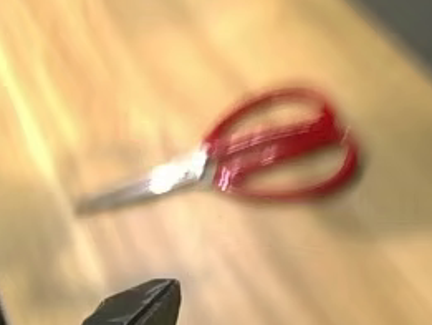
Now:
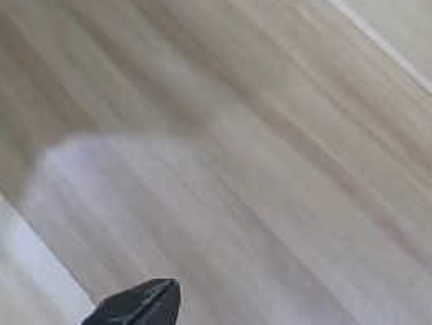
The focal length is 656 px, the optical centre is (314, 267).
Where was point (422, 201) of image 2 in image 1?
out of view
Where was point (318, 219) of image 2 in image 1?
out of view
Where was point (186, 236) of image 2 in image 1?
out of view
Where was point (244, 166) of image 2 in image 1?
out of view
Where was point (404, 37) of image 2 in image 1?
out of view
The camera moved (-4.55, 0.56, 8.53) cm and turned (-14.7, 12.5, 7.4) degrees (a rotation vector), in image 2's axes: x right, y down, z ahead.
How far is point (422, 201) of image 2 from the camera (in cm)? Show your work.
In image 1: out of view, so can't triangulate
Estimated depth ≈ 21.5 cm
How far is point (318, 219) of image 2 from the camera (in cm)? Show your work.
In image 1: out of view, so can't triangulate
Estimated depth ≈ 21.1 cm
